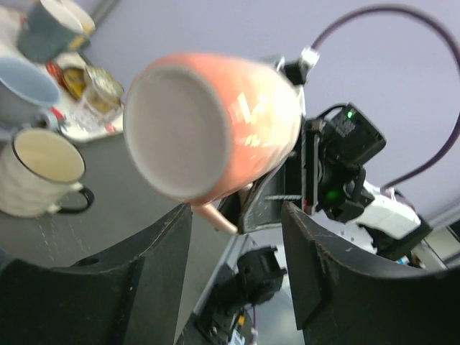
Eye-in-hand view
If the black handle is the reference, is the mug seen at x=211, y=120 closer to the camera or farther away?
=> closer
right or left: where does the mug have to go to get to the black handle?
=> left
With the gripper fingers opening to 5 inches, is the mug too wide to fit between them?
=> no
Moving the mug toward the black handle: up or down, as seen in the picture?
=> down
